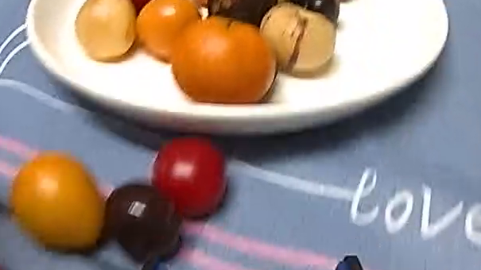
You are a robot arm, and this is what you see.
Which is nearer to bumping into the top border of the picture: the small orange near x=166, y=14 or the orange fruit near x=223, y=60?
the small orange
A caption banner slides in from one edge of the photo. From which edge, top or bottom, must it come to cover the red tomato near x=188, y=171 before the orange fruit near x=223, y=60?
bottom
